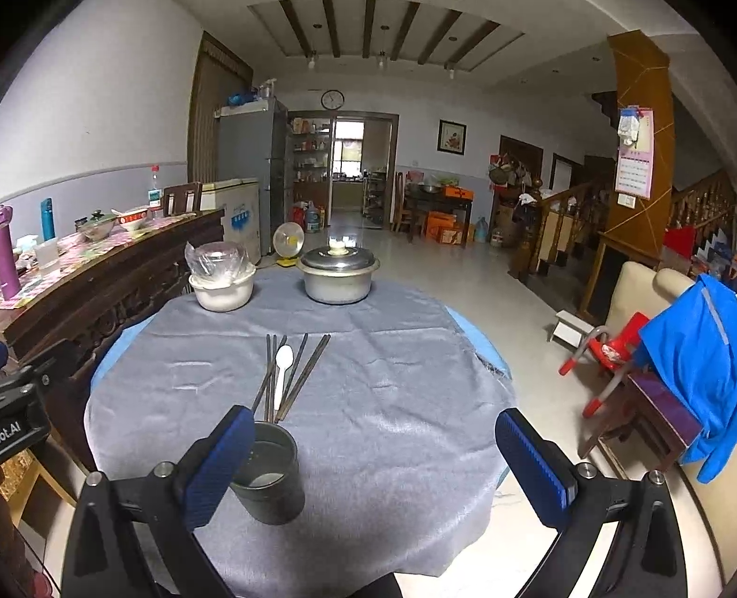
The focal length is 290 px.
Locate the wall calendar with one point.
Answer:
(633,168)

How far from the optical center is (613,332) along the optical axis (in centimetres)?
131.7

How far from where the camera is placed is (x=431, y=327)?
67.4 centimetres

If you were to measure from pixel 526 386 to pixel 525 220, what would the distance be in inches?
86.78

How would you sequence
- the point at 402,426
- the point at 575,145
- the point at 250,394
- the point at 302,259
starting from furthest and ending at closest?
the point at 575,145
the point at 302,259
the point at 250,394
the point at 402,426

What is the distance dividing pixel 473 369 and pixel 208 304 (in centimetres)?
63.4

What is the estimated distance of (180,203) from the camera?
1.367 metres

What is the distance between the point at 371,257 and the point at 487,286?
235.6 centimetres

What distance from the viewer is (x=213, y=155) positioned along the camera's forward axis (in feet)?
8.475

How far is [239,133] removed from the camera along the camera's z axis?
2557 mm

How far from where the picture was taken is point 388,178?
4.625 m

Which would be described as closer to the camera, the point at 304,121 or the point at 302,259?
the point at 302,259

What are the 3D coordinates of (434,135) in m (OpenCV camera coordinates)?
(1.095, -2.796, 4.278)

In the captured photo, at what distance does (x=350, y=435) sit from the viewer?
14.80 inches

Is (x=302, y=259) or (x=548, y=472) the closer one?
(x=548, y=472)

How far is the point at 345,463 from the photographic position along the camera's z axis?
13.04 inches

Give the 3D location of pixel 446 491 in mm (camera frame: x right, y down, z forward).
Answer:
(98, 238, 293)

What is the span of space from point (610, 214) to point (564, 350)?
1.129 metres
